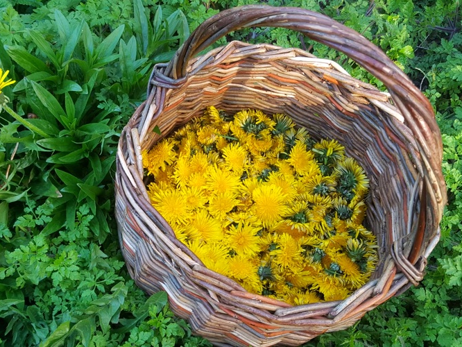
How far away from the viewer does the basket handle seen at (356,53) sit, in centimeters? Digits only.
36.3
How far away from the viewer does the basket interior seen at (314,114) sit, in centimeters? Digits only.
57.2
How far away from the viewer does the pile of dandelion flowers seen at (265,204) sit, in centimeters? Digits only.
54.2
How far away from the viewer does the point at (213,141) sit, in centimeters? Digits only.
56.7
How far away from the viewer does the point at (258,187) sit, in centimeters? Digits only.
54.6
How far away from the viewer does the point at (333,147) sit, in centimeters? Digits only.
57.4
